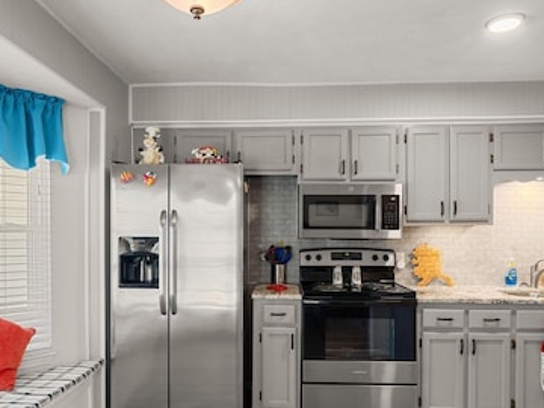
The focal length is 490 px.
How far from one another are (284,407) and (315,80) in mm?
2372

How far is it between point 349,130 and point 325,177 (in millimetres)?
396

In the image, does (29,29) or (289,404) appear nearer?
(29,29)

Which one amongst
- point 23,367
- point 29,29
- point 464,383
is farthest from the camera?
point 464,383

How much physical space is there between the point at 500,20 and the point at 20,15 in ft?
7.84

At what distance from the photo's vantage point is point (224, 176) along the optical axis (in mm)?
3196

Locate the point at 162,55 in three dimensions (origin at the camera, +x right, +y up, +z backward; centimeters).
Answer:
(-70, 93, -320)

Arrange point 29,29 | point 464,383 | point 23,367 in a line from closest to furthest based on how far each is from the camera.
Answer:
point 29,29, point 23,367, point 464,383

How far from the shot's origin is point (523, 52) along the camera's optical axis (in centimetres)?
320

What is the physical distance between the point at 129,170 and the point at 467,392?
9.04 ft

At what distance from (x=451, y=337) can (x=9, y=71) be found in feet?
10.3

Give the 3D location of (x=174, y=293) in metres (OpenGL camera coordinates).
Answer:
(-0.64, -0.59, -3.16)

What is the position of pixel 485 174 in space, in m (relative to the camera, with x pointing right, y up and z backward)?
(1.59, 0.21, -3.72)

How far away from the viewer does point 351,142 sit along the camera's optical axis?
3.77 meters

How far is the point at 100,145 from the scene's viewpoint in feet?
10.7

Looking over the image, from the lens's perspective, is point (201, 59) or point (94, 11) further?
point (201, 59)

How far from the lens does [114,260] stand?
10.4 feet

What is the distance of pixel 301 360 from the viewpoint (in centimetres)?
339

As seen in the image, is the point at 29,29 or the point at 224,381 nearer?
the point at 29,29

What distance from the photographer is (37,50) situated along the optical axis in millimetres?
2422

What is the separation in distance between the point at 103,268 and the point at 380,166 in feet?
6.95

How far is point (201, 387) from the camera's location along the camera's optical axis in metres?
3.15

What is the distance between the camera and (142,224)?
10.4 ft
